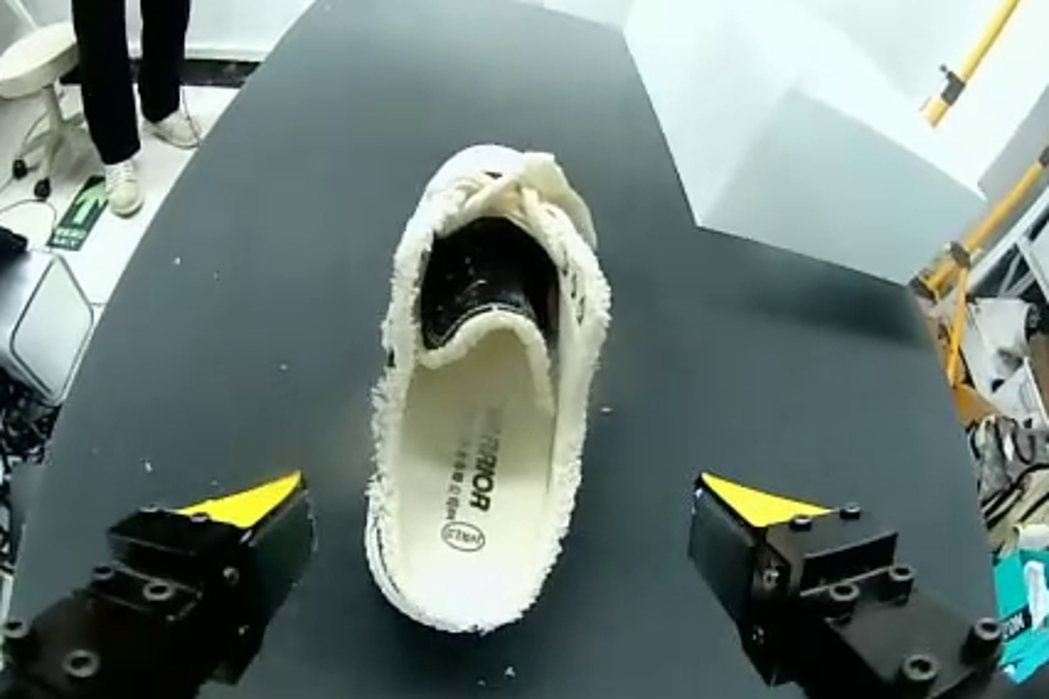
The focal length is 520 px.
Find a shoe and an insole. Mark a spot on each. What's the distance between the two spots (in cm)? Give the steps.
Shoe: at (496, 323), depth ≈ 18.6 cm
Insole: at (474, 459), depth ≈ 21.3 cm
Difference in the image plane ≈ 5.9 cm
Depth difference = 21.3 - 18.6 = 2.7 cm
Distance = sqrt(difference in the image plane^2 + depth difference^2) = sqrt(5.9^2 + 2.7^2) = 6.5 cm
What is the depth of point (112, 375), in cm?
20.9
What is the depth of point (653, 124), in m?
0.472
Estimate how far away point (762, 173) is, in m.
0.341
